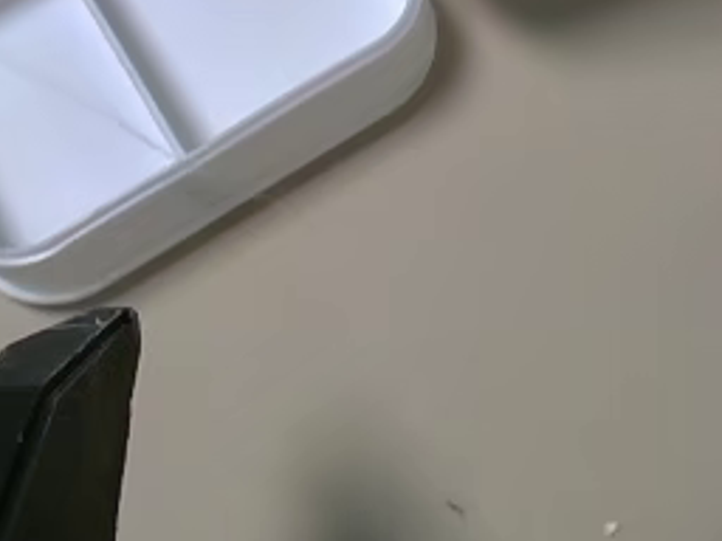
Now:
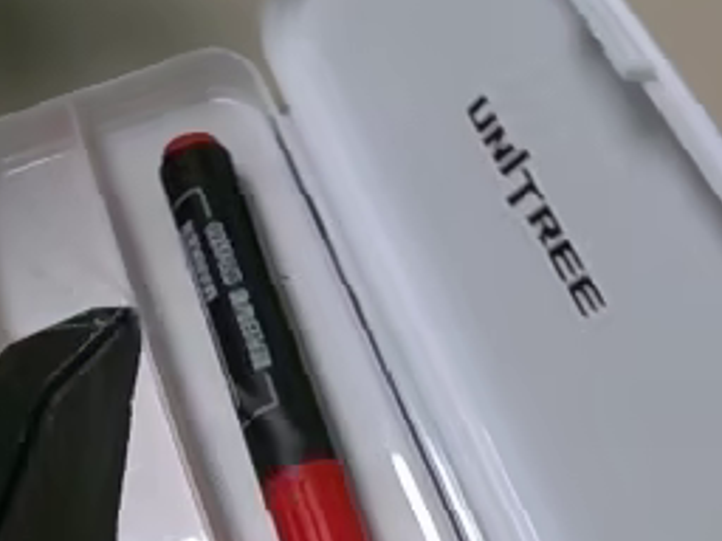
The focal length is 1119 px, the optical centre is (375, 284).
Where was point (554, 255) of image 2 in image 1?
out of view
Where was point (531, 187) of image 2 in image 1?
out of view
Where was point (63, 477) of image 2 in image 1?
on the gripper
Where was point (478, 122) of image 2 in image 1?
out of view
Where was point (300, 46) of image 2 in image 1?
out of view
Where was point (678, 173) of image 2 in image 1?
out of view
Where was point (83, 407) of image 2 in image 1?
on the gripper
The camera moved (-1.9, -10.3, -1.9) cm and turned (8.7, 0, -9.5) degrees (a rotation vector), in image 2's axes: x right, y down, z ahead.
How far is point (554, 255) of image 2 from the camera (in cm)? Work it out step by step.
Match in image 1: out of view, so can't triangulate
Depth by eye ≈ 20.9 cm
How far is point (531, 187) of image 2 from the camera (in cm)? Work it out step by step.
Match in image 1: out of view, so can't triangulate
Depth by eye ≈ 21.4 cm
